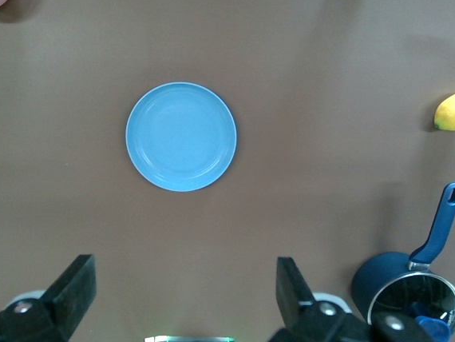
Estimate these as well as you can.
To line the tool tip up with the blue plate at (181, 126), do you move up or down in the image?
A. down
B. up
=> B
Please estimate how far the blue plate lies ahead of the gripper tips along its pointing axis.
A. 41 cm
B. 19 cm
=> A
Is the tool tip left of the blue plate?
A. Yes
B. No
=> B
